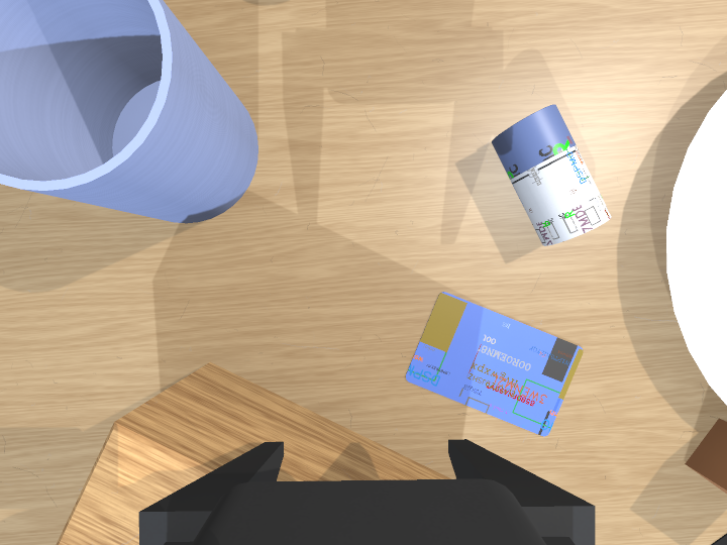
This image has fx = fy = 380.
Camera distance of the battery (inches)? The depth is 7.0 in.
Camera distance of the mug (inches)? The depth is 7.5 in.
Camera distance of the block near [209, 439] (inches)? The depth is 5.7 in.
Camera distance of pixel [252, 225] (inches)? The depth is 8.3 in.
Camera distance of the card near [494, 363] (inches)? The depth is 8.3 in.
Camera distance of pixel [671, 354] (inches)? The depth is 8.3 in.
